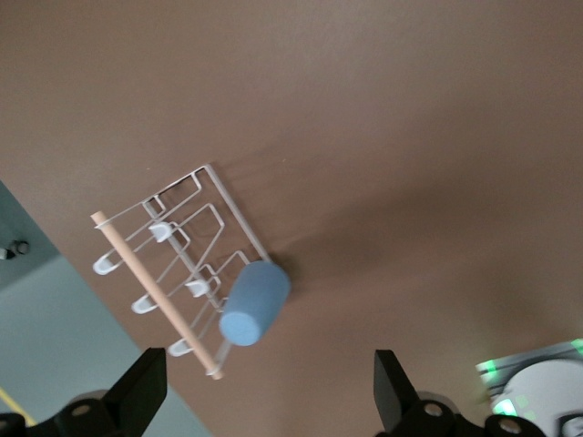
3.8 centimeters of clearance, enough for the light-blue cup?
no
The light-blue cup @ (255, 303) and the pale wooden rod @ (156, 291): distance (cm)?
~12.1 centimeters
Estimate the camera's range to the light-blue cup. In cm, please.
~45.2 centimeters
